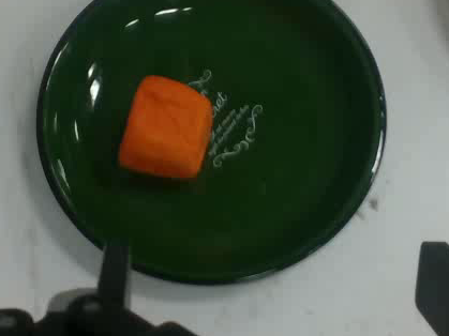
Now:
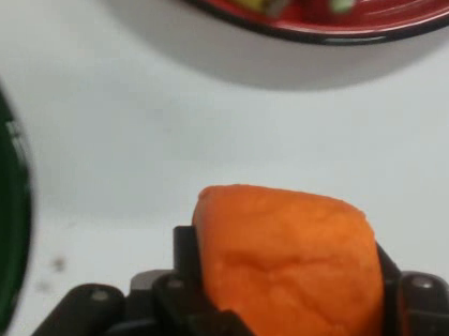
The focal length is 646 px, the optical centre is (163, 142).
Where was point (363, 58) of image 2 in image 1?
out of view
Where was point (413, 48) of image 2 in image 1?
out of view
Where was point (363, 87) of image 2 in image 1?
out of view
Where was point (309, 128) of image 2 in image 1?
out of view
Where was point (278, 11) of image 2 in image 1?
out of view
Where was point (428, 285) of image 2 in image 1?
on the gripper
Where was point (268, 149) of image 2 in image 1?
out of view
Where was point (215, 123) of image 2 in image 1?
out of view
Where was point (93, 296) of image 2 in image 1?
on the gripper
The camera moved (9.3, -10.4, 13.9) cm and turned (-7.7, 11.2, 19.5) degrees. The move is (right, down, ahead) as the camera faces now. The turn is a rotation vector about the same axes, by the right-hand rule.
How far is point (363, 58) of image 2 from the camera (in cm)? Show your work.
Same point in image 1: out of view, so can't triangulate
Depth: about 31.7 cm
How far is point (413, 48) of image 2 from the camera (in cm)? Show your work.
Same point in image 1: out of view, so can't triangulate
Depth: about 31.9 cm
